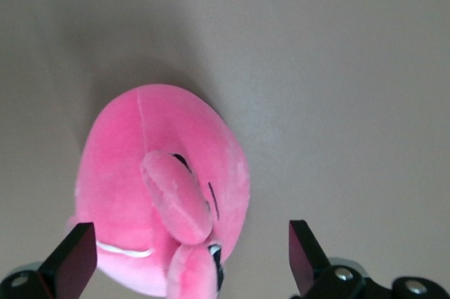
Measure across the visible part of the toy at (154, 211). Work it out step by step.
Real span ≈ 15.5 cm
Endpoints: (128, 286), (195, 96)
Span in the image = √((195 - 128)² + (286 - 96)²) = 201 px
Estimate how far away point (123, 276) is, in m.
0.229
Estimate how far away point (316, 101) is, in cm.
35.7
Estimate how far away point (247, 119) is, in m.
0.358
